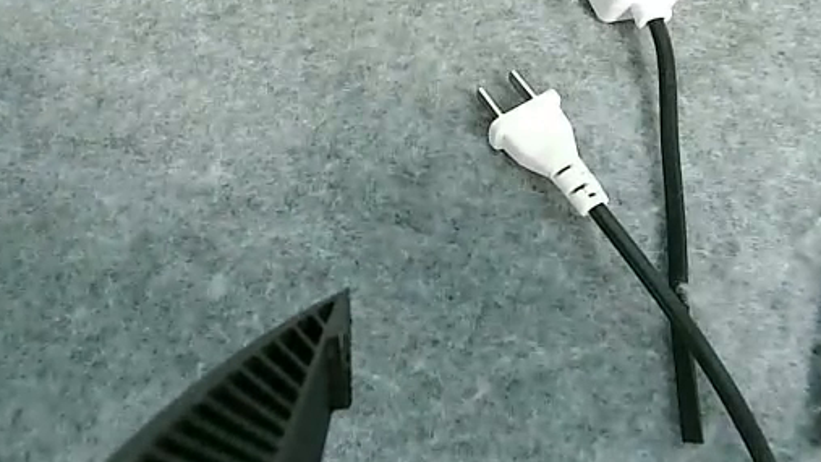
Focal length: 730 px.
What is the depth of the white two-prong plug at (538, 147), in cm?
22.1
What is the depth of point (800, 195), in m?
0.23
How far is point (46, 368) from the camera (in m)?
0.20
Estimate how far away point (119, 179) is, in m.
0.22
